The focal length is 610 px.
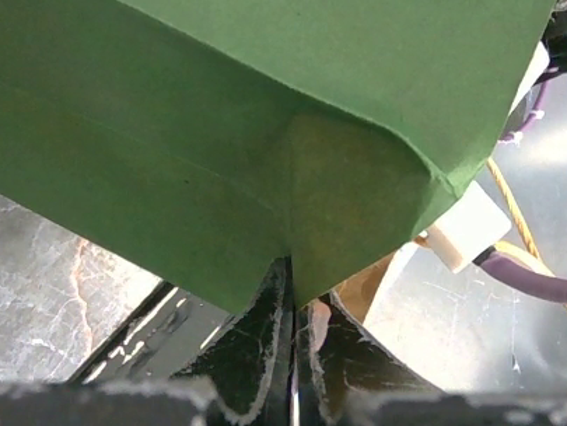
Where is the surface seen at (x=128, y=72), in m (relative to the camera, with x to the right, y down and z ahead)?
(-0.029, -0.026, 0.112)

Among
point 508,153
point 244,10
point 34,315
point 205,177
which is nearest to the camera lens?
point 244,10

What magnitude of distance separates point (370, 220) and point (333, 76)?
24mm

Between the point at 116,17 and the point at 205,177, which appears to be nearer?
the point at 116,17

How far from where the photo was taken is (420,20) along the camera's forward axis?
0.317 feet

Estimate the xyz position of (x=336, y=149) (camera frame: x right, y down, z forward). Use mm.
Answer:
(9, -10, 97)

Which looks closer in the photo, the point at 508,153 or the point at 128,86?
the point at 128,86

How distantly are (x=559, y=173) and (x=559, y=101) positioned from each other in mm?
77

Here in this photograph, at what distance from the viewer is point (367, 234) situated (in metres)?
0.100

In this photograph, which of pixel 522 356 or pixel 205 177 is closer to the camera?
pixel 205 177

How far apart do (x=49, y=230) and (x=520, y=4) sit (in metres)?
0.271

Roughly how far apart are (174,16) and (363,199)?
0.139 ft

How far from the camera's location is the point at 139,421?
3.3cm

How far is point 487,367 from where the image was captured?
0.539 m

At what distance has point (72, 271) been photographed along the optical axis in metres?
0.319

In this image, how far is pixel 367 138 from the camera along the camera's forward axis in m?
0.093

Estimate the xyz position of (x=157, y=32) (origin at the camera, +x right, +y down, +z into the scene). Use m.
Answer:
(-0.021, -0.030, 0.099)

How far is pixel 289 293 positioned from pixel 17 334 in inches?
9.18

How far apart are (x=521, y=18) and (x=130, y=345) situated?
29.1 cm

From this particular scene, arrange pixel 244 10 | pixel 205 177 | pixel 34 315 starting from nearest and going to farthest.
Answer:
1. pixel 244 10
2. pixel 205 177
3. pixel 34 315

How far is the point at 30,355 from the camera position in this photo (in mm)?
307

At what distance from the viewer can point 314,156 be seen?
3.95 inches

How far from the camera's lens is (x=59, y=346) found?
315 millimetres
